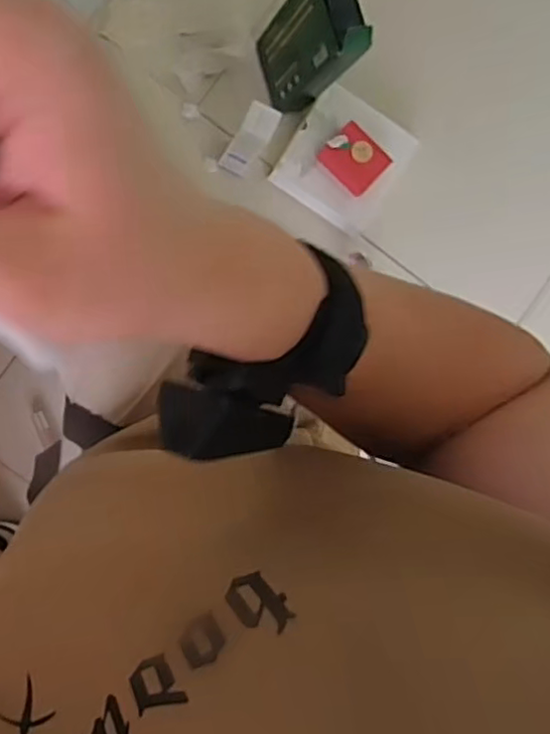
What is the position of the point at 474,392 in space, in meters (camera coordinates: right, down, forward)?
(0.091, 0.013, 0.333)

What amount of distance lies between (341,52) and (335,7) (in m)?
0.052

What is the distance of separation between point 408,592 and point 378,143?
2.798 feet

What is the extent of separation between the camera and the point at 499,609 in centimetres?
22.1

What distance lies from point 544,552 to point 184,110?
0.879 meters

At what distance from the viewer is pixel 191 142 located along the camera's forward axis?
958 mm

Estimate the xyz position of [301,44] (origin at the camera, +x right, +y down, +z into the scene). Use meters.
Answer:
(0.025, -0.440, 0.877)

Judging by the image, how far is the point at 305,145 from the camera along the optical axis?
0.936 meters

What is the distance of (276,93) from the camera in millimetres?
954

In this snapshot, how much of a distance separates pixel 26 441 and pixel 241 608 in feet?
2.429

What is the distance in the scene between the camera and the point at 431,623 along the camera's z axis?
227 mm

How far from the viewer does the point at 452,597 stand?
230 mm

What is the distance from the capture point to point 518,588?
0.222 meters

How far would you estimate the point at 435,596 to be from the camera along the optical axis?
23.3 cm

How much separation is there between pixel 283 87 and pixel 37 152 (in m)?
0.865

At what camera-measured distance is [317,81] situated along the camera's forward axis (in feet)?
2.905

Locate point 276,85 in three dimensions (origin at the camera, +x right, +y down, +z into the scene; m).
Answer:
(-0.009, -0.416, 0.946)
